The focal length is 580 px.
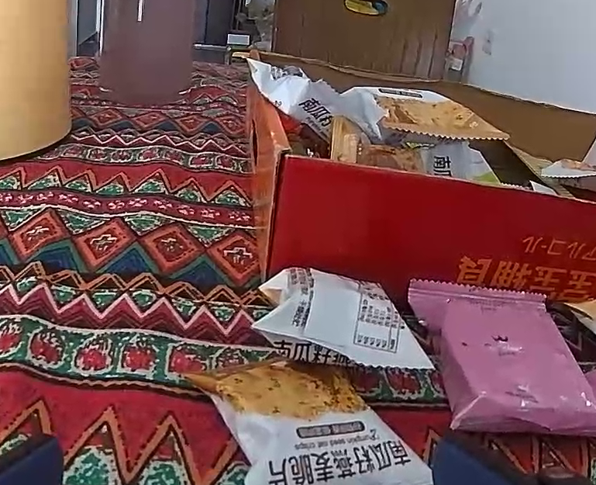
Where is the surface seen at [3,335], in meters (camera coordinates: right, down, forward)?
(-0.118, 0.036, 0.208)

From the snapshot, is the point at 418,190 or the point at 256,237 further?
the point at 256,237

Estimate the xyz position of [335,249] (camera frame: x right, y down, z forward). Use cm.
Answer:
(1.6, 0.3, 24.6)

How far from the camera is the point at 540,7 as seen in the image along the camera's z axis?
5.142 feet

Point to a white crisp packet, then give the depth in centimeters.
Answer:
[318, 440], 16.7 centimeters

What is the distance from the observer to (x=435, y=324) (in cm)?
24.4

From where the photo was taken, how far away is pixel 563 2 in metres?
1.44

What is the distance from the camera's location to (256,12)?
383.3 centimetres

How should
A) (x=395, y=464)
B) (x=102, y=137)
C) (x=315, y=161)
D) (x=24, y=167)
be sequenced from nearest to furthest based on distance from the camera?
(x=395, y=464), (x=315, y=161), (x=24, y=167), (x=102, y=137)

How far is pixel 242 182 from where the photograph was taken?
0.37 metres

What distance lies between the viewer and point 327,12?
117.5 cm

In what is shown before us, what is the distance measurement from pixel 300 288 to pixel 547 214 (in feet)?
0.41

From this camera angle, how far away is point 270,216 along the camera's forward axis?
9.55 inches

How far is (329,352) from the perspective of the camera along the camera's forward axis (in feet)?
0.65

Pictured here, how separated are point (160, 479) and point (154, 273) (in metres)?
0.12

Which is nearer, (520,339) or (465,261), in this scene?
(520,339)

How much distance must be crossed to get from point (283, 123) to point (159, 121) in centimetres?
21.2

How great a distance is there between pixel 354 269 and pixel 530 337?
0.08 metres
